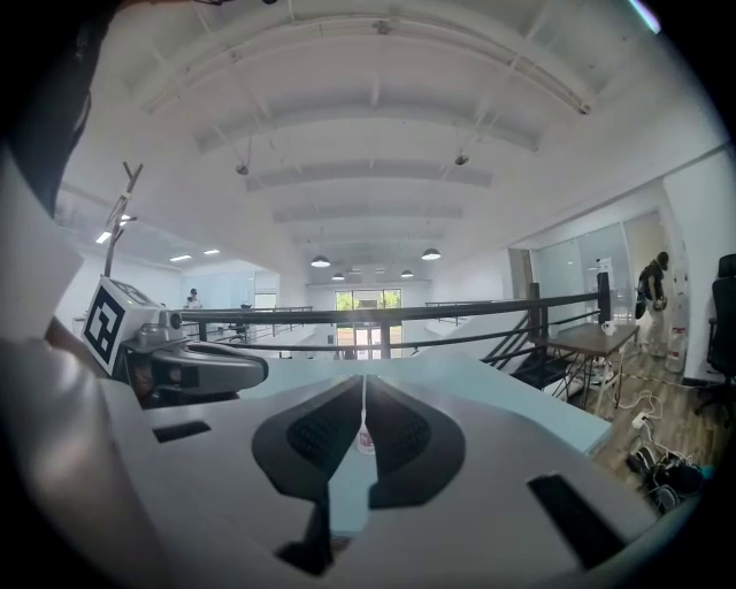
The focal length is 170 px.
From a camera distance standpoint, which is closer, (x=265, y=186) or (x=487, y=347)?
(x=487, y=347)

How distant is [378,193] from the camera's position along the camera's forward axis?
13.537ft

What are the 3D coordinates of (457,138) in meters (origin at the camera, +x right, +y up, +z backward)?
(1.560, 2.668, -2.255)

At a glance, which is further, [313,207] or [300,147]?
[313,207]

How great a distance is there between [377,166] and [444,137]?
147.2cm

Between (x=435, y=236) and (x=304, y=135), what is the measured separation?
5.09 metres

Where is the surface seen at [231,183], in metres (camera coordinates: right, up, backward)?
(-2.952, 2.328, -2.823)

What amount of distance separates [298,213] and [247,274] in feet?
8.96

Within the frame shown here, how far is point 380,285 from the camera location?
662.8 cm

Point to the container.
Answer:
[365, 438]

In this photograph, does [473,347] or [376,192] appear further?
[376,192]

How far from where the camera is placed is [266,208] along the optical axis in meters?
4.23

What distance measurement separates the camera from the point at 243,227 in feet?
12.19

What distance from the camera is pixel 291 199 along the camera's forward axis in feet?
13.54

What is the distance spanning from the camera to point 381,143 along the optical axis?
2.59m

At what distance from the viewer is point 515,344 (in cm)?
259.5

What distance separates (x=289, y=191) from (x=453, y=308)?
4.54m

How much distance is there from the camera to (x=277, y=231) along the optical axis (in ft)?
16.69
